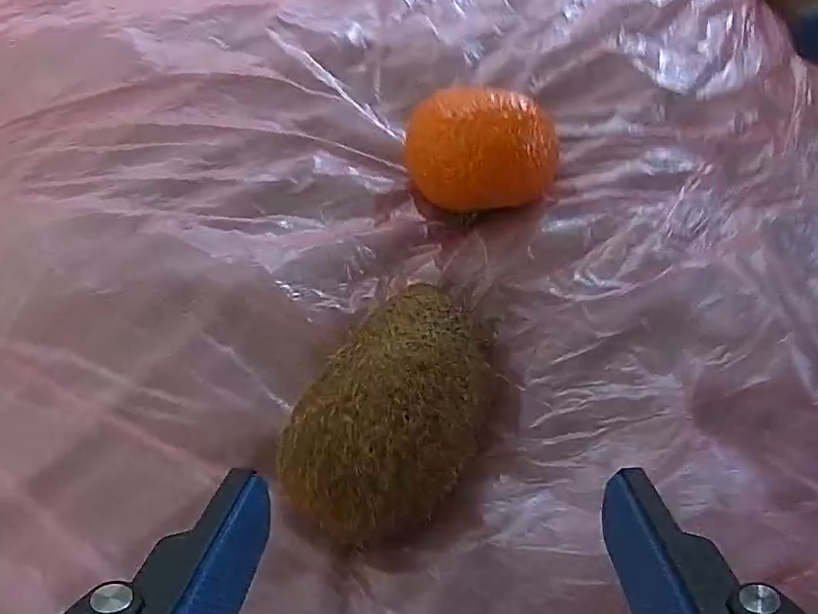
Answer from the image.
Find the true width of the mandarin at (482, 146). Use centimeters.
The real width of the mandarin at (482, 146) is roughly 4.8 cm.
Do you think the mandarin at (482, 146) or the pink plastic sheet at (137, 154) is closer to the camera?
Looking at the mandarin at (482, 146) and the pink plastic sheet at (137, 154), the camera sits closer to the mandarin.
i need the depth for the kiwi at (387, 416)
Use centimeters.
The kiwi at (387, 416) lies at roughly 13.7 cm from the camera.
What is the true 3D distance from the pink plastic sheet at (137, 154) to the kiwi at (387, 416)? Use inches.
The distance separating the pink plastic sheet at (137, 154) and the kiwi at (387, 416) is roughly 5.5 in.
